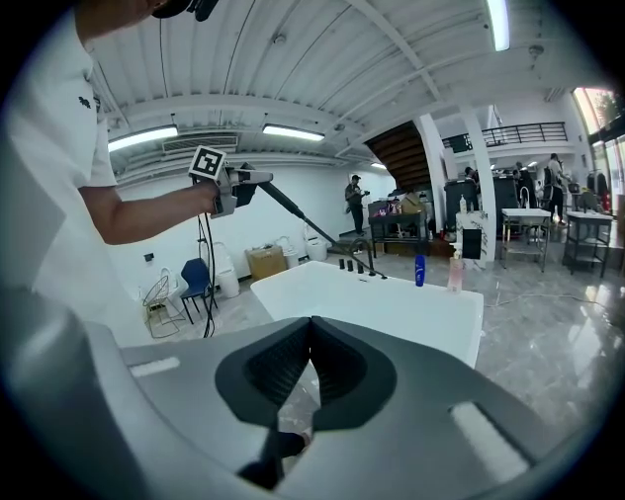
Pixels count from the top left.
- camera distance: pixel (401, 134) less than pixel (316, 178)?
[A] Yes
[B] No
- [A] Yes
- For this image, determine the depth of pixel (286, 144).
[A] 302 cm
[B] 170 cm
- [A] 302 cm
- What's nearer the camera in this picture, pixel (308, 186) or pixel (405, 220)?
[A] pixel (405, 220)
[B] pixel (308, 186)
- [A] pixel (405, 220)
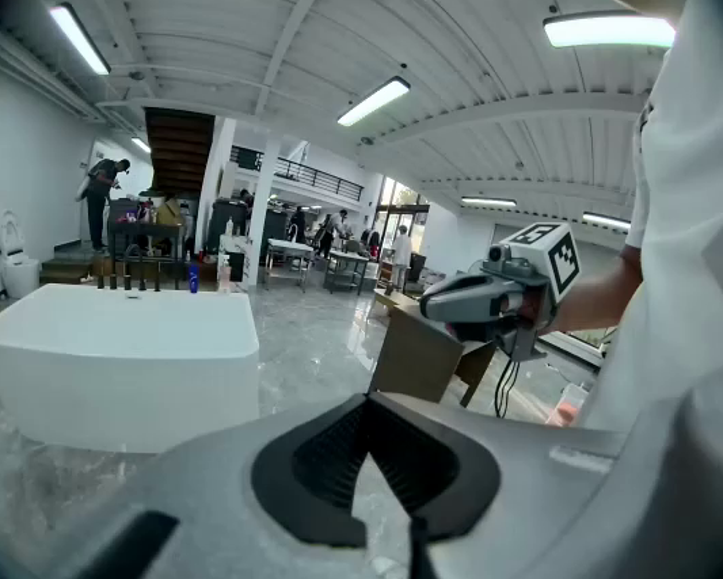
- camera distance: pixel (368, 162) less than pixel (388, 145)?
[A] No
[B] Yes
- [A] No
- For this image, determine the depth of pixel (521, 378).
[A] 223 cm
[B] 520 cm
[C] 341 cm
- [A] 223 cm
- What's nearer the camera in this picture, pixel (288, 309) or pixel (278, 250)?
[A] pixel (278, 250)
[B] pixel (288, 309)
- [B] pixel (288, 309)
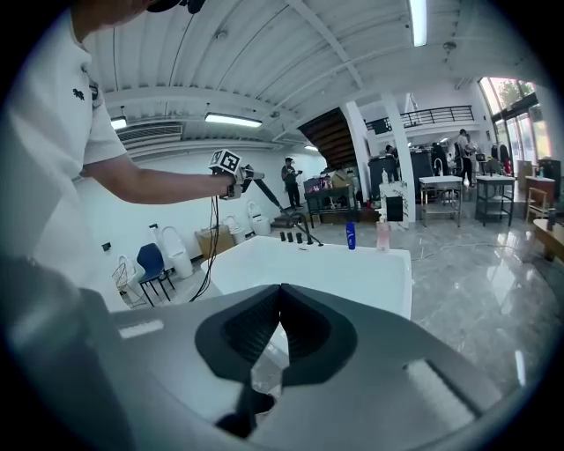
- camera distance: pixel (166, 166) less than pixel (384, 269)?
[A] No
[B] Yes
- [A] No
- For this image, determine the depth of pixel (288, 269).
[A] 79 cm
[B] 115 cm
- [B] 115 cm
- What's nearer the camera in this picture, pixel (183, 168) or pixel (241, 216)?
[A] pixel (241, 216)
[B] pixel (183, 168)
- [B] pixel (183, 168)
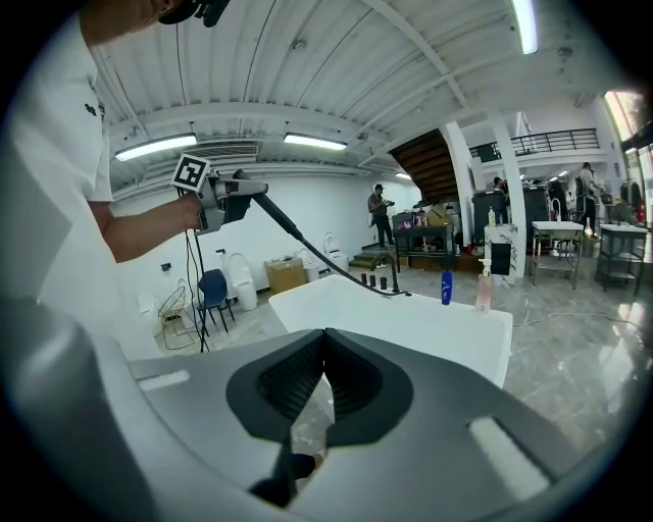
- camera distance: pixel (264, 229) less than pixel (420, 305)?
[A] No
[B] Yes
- [A] No
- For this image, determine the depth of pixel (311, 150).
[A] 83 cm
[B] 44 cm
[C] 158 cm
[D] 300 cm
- [D] 300 cm
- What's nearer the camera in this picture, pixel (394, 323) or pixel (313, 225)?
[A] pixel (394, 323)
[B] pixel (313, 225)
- [A] pixel (394, 323)
